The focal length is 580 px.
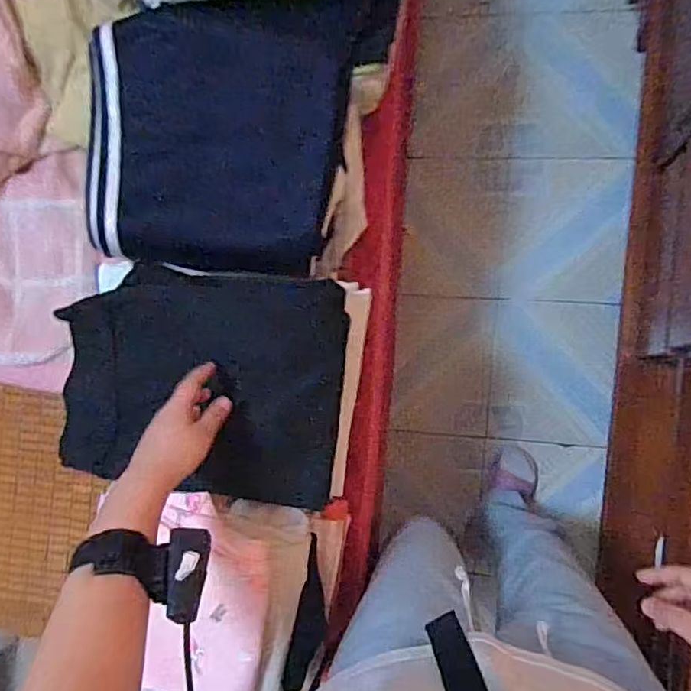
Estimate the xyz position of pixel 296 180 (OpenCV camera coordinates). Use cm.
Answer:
(-5.2, -17.3, 64.3)

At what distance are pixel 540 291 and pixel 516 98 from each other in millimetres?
430

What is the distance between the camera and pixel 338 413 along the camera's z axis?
25.05 inches

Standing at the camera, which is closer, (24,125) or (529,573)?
(529,573)

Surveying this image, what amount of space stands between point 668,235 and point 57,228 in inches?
37.76

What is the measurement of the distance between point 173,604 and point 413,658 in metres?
0.209

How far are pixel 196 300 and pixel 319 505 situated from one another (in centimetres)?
26.5

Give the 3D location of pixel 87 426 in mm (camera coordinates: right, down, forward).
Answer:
(-285, 93, 634)

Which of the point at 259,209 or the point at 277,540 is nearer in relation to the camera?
the point at 277,540

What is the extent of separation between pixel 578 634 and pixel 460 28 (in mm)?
1242

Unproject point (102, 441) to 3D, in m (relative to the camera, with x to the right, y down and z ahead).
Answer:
(-0.269, 0.110, 0.634)

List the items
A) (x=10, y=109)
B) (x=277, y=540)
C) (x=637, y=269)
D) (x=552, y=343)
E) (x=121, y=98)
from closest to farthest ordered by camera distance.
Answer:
(x=277, y=540)
(x=121, y=98)
(x=10, y=109)
(x=637, y=269)
(x=552, y=343)

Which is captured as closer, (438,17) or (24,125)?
(24,125)

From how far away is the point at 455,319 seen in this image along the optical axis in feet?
4.265

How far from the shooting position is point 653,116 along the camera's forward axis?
3.534 feet

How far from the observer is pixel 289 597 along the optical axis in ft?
1.948

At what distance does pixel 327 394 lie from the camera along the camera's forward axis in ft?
2.102

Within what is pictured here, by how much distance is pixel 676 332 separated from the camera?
2.978 feet

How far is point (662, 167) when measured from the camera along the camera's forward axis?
0.995 meters

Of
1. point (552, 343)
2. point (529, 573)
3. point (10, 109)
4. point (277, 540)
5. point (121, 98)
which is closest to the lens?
point (277, 540)

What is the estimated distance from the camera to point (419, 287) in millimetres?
1312

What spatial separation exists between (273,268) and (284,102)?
0.169m

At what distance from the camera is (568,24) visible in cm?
129.7
